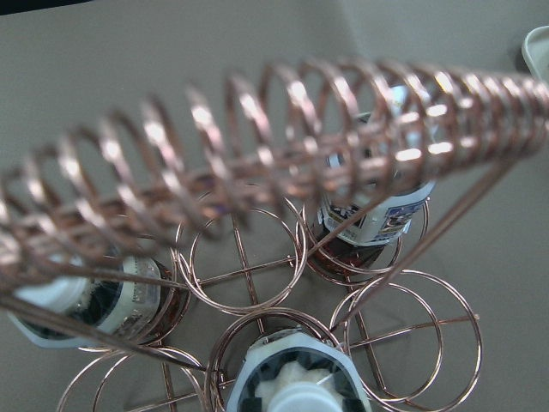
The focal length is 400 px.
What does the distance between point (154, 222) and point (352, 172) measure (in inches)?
2.44

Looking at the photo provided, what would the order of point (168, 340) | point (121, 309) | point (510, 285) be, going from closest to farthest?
point (121, 309)
point (168, 340)
point (510, 285)

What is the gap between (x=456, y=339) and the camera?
13.85 inches

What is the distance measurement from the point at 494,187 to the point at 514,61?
0.168m

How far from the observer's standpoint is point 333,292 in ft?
1.186

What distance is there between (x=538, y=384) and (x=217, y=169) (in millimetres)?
371

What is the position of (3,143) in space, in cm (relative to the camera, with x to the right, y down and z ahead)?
(-27.3, -6.5, 40.0)

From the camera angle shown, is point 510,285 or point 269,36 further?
point 269,36

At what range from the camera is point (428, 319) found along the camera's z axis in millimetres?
357

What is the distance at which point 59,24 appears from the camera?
45.0 cm

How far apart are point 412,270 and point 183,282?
209 millimetres

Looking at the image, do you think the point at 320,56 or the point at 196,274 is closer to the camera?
the point at 196,274

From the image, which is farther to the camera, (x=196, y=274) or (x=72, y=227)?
(x=196, y=274)

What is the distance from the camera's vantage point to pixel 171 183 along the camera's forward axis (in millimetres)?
113

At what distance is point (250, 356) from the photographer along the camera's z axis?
0.232 meters

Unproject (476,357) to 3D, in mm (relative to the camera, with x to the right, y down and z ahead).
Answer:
(176, 130, 347)

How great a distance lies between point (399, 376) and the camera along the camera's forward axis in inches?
13.41

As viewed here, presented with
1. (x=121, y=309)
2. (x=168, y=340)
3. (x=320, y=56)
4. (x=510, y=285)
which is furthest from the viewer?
(x=320, y=56)

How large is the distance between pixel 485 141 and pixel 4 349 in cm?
39.0

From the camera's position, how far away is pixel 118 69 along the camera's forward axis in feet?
1.419

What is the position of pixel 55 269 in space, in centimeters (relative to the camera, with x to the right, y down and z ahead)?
(-6.5, 1.8, 11.8)

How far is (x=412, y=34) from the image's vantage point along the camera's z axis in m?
0.459

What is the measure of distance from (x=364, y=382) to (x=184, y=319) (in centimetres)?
16.4
